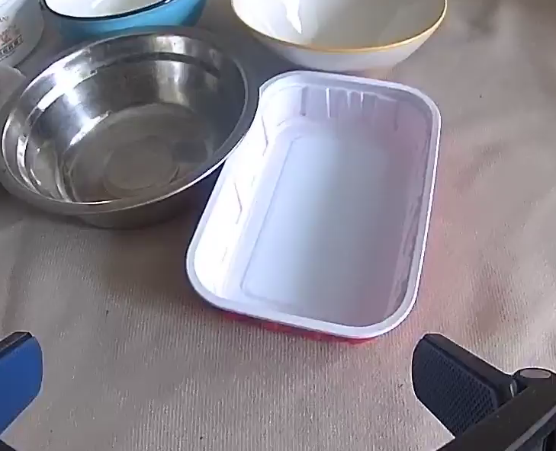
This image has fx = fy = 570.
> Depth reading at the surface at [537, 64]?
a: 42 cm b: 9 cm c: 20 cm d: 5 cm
a
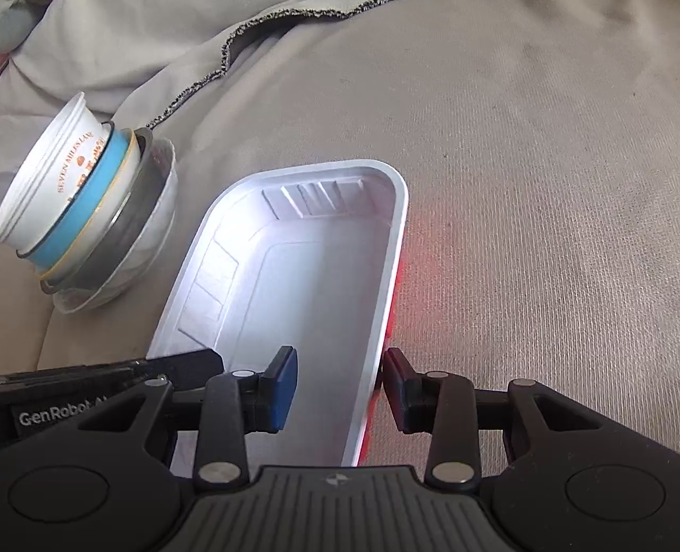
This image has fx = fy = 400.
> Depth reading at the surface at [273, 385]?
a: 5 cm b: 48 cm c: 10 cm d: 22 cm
c
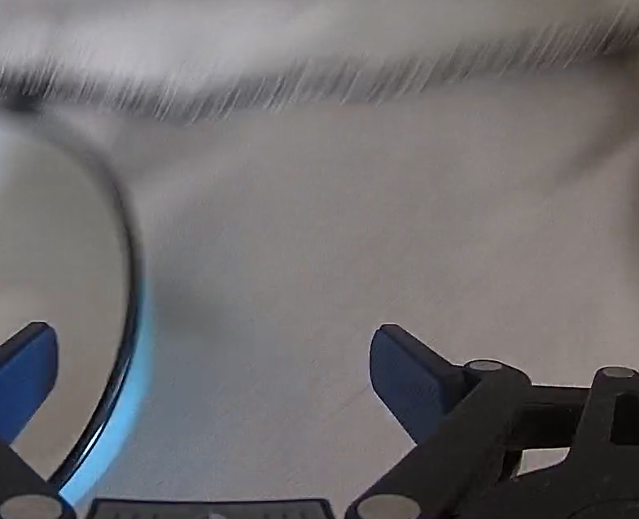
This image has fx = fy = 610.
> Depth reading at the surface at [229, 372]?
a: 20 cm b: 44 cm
a
